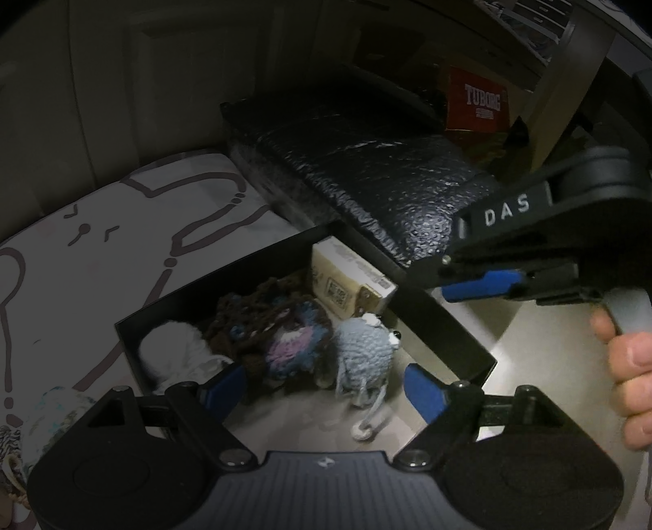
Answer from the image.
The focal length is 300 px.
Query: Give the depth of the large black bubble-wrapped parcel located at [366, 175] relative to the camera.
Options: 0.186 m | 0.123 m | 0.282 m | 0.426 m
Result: 0.282 m
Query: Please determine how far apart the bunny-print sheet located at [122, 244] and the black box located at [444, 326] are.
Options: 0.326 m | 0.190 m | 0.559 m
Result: 0.326 m
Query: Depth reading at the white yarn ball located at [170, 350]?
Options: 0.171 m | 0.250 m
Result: 0.171 m
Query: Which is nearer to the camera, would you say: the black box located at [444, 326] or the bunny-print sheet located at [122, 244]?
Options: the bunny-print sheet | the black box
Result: the black box
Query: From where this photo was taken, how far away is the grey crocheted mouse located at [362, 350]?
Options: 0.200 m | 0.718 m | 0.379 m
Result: 0.200 m
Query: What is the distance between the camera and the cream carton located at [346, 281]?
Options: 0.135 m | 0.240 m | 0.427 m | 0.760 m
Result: 0.240 m
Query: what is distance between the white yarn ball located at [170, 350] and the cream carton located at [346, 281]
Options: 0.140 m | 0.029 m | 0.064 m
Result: 0.140 m
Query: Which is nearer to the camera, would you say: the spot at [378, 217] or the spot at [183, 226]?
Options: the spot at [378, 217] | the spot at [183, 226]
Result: the spot at [378, 217]
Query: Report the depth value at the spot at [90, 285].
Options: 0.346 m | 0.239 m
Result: 0.239 m
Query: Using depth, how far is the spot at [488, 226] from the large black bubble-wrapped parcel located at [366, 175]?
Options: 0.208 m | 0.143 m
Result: 0.208 m
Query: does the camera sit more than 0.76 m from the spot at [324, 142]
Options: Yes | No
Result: No
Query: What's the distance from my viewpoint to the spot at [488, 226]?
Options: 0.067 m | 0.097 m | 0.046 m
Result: 0.097 m
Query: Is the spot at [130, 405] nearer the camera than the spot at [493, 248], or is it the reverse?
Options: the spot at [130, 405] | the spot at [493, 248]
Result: the spot at [130, 405]
